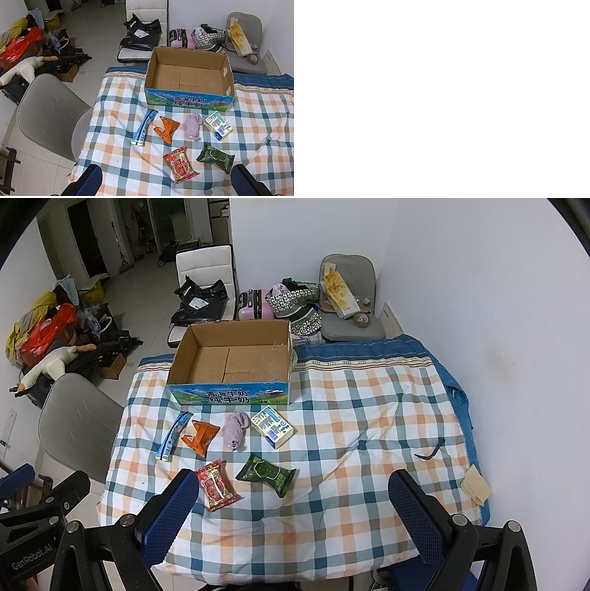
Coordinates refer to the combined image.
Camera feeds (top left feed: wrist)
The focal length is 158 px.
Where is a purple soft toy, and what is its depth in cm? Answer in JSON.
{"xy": [192, 125], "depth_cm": 57.3}
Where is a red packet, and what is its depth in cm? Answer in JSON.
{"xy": [180, 165], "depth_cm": 50.8}
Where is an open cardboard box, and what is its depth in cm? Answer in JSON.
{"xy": [189, 100], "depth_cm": 59.5}
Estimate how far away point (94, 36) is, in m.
2.249
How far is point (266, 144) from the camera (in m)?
0.562
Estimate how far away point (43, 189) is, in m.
1.066
